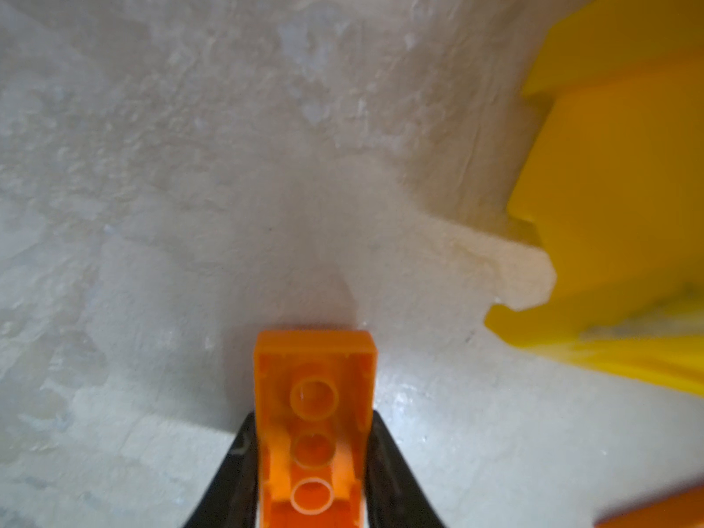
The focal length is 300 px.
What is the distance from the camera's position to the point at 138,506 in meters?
0.096

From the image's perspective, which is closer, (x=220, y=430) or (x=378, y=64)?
(x=378, y=64)

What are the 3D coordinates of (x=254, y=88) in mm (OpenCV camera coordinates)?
(-24, -40, 68)

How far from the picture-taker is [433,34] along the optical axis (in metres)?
0.073

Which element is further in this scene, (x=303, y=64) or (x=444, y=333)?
(x=444, y=333)

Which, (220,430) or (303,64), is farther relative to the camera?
(220,430)

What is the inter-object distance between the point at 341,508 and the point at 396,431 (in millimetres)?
27

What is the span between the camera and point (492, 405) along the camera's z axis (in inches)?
4.23

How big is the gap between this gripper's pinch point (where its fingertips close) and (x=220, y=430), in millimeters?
29

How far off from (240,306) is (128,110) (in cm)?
5.5

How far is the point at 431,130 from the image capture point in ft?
0.259

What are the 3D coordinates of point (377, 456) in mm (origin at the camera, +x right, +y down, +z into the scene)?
(6, 47, 80)

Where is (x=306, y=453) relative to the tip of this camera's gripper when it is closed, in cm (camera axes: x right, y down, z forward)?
(0.2, 0.1, -1.3)

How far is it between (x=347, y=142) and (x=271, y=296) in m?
0.045

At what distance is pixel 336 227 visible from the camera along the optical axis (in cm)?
8.1

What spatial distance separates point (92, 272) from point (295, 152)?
0.210 ft

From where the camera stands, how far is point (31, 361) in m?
0.076

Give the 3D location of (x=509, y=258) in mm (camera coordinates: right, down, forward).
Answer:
(44, -2, 93)

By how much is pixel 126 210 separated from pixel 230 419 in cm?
6.7

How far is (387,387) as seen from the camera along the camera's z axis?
3.87 inches

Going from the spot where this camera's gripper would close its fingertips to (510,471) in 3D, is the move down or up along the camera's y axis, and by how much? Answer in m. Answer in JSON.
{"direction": "down", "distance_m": 0.021}

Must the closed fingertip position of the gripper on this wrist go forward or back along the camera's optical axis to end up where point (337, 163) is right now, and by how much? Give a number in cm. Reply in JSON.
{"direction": "back", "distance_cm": 1.8}

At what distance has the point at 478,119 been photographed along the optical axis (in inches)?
3.17

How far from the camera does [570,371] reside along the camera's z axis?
108 mm

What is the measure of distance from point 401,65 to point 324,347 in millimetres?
69
